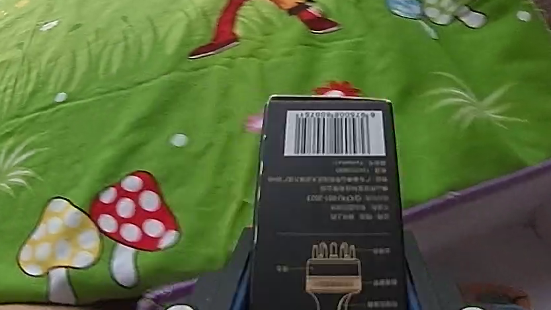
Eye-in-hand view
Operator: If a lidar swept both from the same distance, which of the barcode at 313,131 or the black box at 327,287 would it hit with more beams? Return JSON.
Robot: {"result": "the black box"}
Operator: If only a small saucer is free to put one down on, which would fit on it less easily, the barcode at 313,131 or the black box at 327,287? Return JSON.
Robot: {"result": "the black box"}
